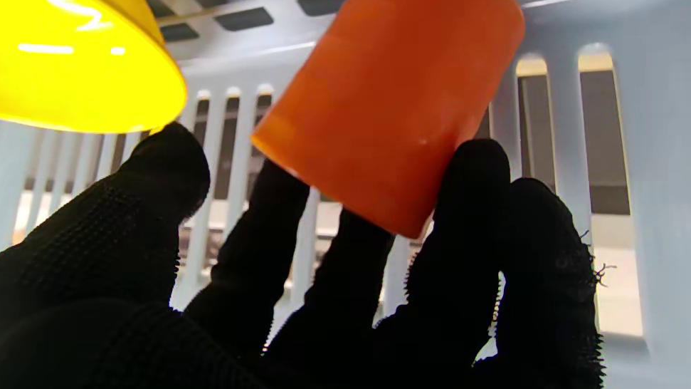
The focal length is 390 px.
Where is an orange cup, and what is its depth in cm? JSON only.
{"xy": [393, 85], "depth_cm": 10.6}
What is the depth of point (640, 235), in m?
0.125
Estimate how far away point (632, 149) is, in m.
0.131
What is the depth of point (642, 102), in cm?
13.2
